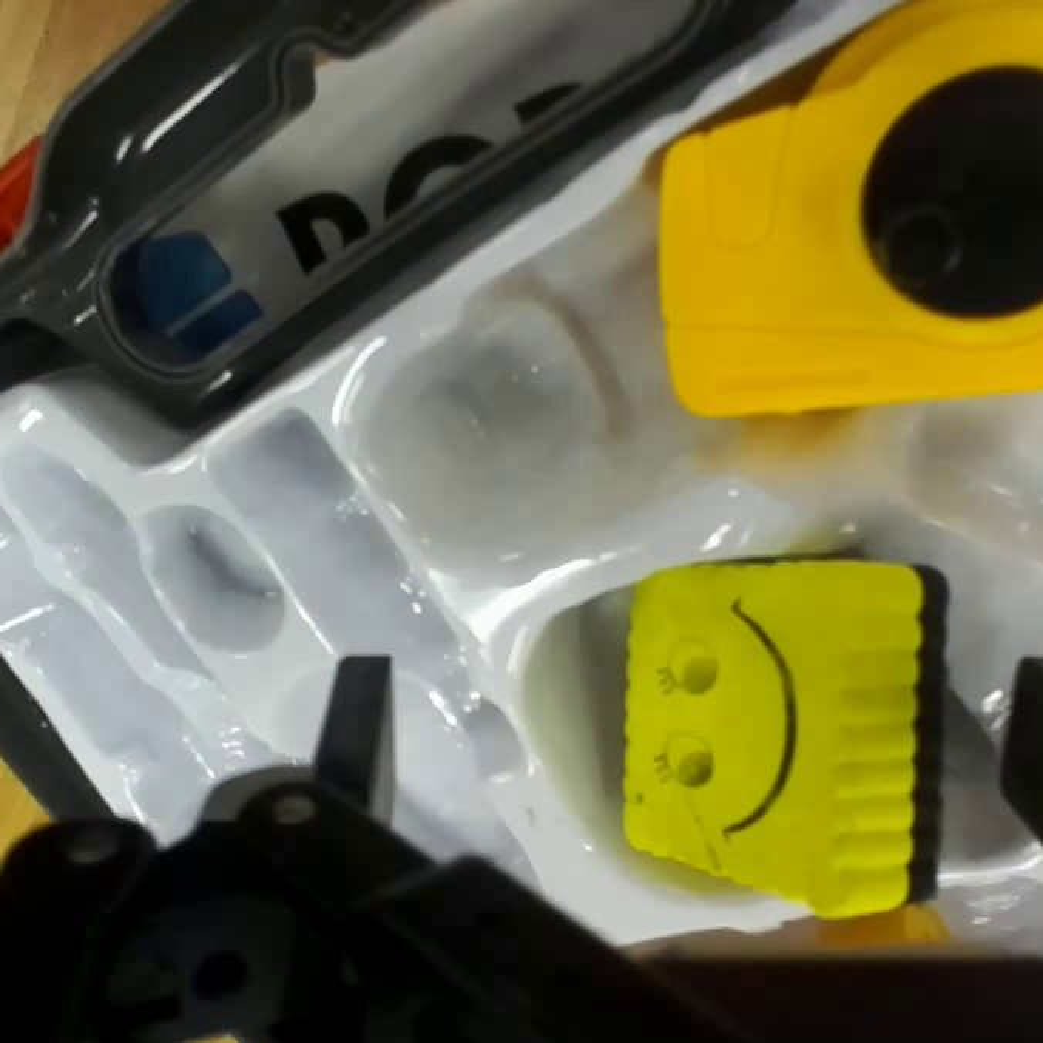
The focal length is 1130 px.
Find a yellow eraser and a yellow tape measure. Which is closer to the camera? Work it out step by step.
Yellow eraser: at (781, 732), depth ≈ 16.0 cm
Yellow tape measure: at (928, 216), depth ≈ 13.5 cm
Compare the depths: 13.5 < 16.0
Answer: yellow tape measure
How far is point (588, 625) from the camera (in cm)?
18.3
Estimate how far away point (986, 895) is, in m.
0.190
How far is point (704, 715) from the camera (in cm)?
17.1
